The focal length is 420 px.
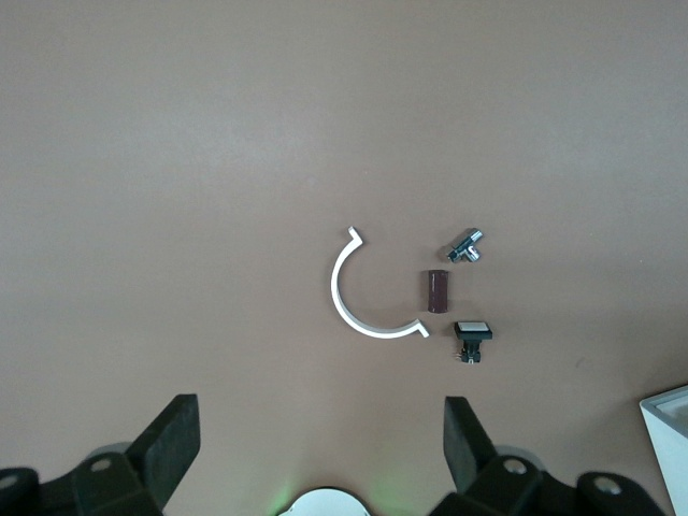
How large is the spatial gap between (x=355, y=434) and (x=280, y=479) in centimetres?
15.7

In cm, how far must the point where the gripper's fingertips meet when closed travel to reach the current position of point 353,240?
46.4

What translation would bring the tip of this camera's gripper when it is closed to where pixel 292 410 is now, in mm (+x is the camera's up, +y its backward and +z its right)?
(-181, -521, -79)

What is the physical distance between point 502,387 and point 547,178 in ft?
1.076

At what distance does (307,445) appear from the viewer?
0.695 metres

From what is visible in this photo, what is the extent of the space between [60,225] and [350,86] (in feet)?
1.642

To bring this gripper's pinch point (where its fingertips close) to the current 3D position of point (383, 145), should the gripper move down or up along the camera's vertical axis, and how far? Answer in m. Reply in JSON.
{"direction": "up", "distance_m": 0.232}

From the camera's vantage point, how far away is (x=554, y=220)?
24.03 inches

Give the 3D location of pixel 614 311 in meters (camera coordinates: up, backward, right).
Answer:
(-0.074, -0.629, 0.406)

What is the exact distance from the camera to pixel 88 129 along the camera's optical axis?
2.050ft

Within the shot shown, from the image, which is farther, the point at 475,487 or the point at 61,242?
the point at 61,242

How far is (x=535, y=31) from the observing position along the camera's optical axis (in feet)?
1.870

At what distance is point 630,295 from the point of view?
0.623 metres

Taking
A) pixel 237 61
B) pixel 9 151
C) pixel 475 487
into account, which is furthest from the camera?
pixel 9 151

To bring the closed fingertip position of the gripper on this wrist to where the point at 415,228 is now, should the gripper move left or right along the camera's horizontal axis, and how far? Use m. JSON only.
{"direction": "right", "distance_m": 0.112}

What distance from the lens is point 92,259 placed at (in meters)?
0.659

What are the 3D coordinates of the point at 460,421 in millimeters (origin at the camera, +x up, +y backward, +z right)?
(-50, -130, 36)

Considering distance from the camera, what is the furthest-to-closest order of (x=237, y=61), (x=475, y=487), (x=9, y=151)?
(x=9, y=151) → (x=237, y=61) → (x=475, y=487)

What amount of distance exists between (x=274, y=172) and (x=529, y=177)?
14.69 inches

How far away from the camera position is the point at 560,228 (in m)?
0.612

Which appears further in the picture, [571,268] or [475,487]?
[571,268]

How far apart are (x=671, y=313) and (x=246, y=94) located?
0.714 m

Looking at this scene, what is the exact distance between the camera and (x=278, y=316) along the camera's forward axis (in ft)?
2.161

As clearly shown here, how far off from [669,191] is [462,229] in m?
0.298

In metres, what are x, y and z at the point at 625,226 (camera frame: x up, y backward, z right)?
(0.053, -0.606, 0.408)

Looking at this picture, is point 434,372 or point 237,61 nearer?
point 237,61

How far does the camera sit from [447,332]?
64.8cm
